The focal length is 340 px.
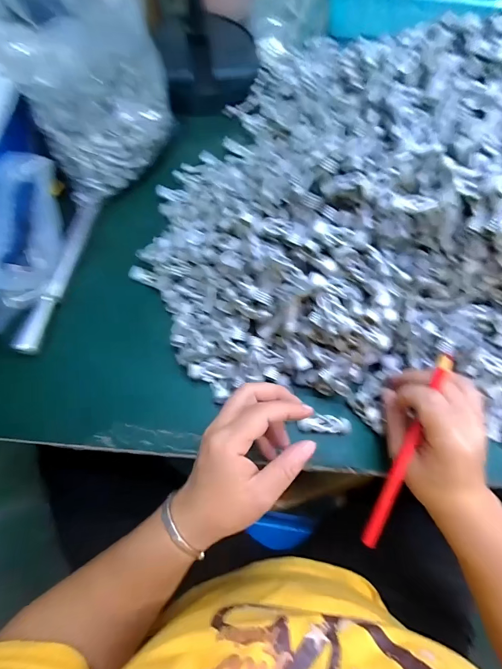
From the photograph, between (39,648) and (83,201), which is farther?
(83,201)

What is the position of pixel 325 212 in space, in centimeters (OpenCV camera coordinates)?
(6.2, -10.2, 29.0)

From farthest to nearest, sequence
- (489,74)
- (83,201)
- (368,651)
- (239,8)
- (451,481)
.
(239,8), (83,201), (489,74), (451,481), (368,651)

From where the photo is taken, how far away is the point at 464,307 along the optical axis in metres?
0.305

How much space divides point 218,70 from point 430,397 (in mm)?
478

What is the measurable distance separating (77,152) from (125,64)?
10.3 centimetres

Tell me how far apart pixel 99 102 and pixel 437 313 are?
1.246 ft

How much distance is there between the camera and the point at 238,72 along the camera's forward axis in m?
0.468

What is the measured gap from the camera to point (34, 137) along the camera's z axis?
0.364m

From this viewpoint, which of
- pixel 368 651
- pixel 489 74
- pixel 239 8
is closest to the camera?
pixel 368 651

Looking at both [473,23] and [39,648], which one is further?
[473,23]

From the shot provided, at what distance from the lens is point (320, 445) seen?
322 millimetres

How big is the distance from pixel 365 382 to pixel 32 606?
0.339m

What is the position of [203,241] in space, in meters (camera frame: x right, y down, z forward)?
(-0.047, -0.092, 0.345)

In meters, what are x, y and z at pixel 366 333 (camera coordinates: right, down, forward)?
(0.099, 0.000, 0.290)

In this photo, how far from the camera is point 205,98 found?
46.7cm

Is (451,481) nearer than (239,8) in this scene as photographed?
Yes

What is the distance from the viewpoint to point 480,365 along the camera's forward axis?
0.310 meters

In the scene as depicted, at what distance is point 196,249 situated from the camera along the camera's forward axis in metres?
0.338

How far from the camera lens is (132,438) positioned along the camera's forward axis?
312 mm

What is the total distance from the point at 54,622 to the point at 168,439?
6.05 inches

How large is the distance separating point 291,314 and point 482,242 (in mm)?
155

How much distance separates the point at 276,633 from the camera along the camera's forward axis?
0.204m
